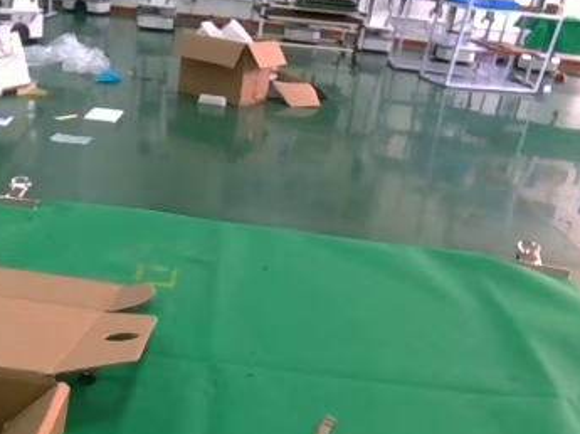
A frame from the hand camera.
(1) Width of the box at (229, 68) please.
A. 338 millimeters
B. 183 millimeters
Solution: A
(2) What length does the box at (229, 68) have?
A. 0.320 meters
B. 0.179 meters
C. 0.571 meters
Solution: C
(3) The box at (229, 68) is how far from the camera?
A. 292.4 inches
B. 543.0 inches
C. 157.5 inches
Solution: C
